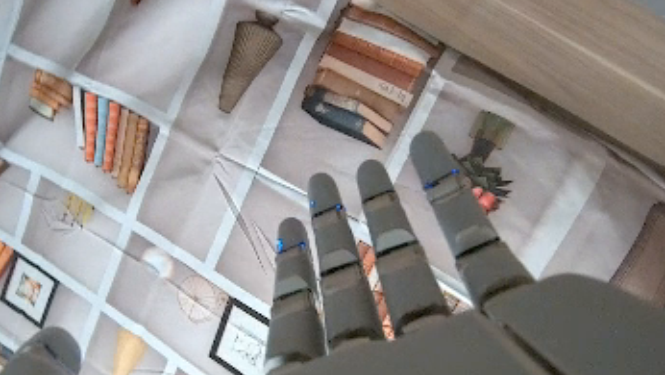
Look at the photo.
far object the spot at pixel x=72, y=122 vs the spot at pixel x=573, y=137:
the spot at pixel x=72, y=122
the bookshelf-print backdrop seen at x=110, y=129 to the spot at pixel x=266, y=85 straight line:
27.0 cm
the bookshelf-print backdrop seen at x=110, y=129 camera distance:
65.3 cm
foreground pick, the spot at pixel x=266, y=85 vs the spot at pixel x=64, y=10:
the spot at pixel x=266, y=85
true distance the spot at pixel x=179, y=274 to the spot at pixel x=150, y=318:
8.5 cm
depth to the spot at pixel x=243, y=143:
59.1 cm
